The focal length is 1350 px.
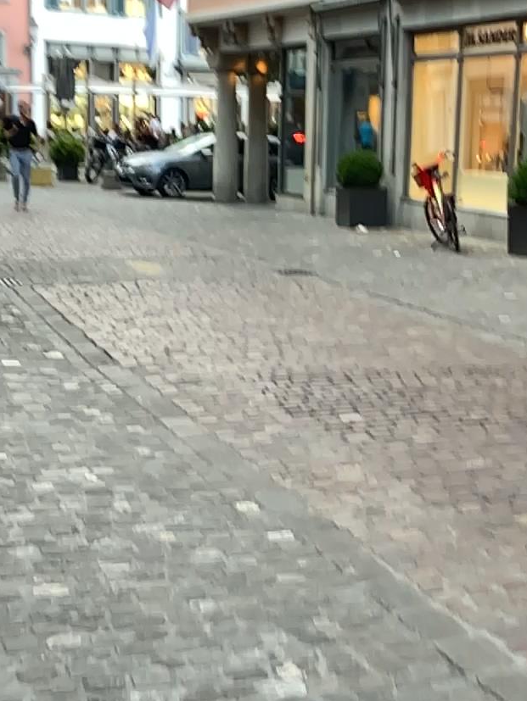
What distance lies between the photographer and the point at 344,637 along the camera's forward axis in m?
3.58

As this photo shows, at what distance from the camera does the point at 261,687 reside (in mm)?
3223

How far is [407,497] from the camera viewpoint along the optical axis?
489 centimetres

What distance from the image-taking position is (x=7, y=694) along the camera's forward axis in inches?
123

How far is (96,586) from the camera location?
12.9 feet

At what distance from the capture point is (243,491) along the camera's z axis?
496cm

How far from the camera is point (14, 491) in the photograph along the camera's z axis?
193 inches
